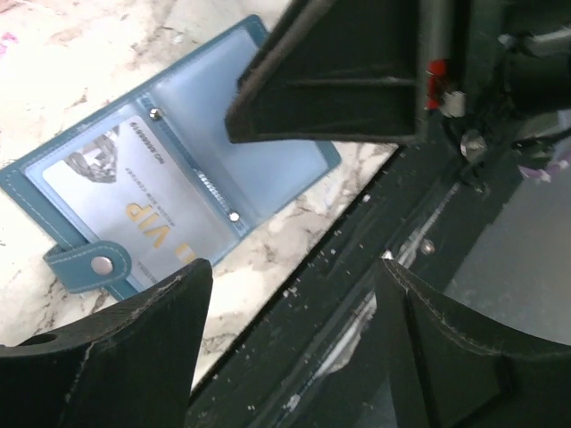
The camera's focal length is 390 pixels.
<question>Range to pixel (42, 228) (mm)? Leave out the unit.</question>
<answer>199</answer>
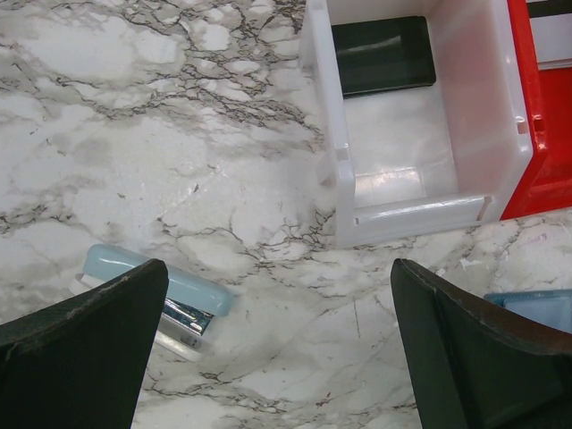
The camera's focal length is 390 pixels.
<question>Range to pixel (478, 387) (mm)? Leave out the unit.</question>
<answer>79</answer>
